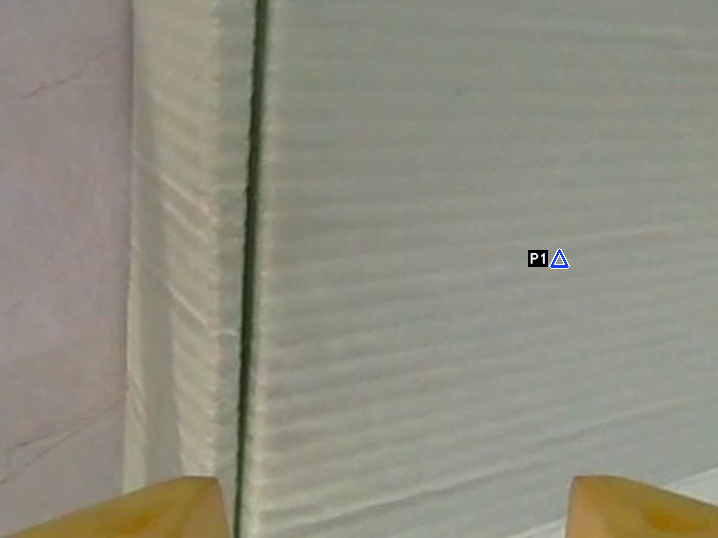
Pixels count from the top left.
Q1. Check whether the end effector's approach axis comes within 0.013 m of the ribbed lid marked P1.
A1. No.

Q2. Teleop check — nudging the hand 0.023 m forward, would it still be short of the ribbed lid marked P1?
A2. Yes.

